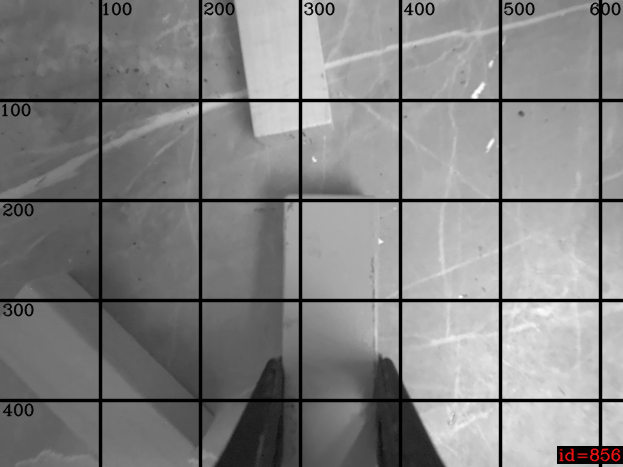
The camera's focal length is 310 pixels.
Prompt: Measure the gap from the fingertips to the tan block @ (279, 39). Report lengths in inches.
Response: 3.9 inches

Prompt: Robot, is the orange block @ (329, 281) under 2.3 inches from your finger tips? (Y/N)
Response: Y

